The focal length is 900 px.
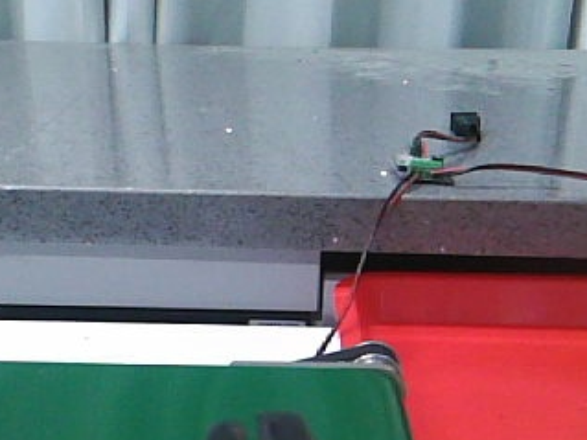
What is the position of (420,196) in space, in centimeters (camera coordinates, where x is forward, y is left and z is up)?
(57.6, -8.0, 1.5)

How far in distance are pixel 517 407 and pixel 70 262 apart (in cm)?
30.0

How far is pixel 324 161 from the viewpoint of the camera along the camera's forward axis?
2.132 ft

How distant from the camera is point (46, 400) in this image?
0.379 meters

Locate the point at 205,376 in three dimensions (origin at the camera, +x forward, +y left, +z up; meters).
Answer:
(0.401, 0.039, -0.070)

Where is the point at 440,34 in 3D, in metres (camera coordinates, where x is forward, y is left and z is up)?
(1.151, -0.183, 0.232)

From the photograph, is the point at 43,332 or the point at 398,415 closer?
the point at 398,415

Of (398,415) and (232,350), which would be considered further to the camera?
(232,350)

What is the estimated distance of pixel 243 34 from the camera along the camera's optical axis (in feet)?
3.872

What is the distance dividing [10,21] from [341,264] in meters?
0.743

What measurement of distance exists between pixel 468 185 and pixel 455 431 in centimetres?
17.7

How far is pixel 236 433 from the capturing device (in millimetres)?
107

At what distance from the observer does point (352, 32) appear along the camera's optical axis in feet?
3.829

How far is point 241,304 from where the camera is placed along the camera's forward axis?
61.8 cm

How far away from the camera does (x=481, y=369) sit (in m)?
0.558

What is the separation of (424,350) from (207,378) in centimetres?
21.7

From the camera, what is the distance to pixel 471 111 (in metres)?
0.747

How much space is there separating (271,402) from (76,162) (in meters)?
0.309

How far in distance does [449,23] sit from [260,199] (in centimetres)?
64.9

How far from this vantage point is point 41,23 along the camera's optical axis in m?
1.133
